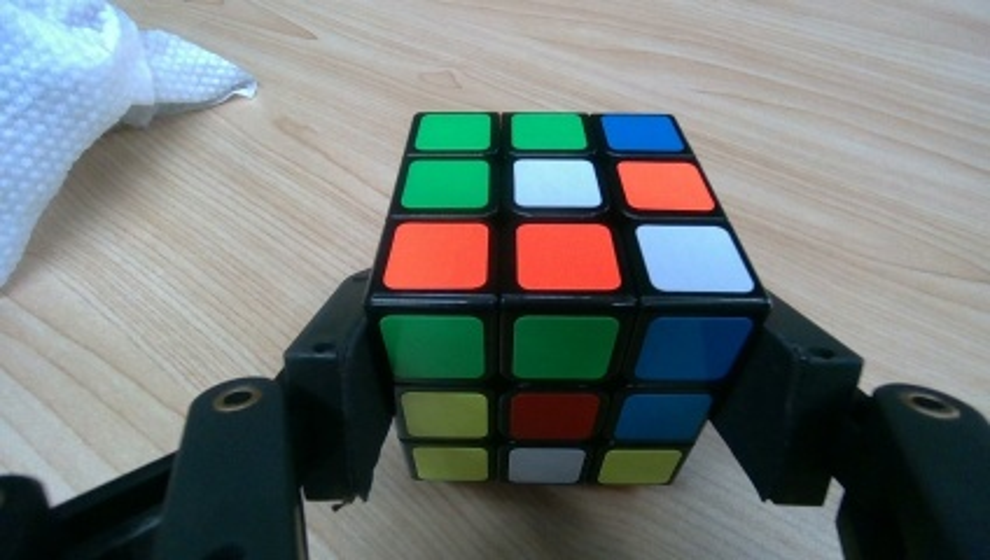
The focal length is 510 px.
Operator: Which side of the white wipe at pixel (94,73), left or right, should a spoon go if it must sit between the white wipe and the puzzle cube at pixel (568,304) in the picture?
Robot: Right.
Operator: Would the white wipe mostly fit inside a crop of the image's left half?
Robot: Yes.
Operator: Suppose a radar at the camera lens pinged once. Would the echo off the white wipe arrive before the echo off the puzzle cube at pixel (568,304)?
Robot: No.
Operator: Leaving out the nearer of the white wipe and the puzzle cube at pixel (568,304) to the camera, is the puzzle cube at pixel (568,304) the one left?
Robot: No.
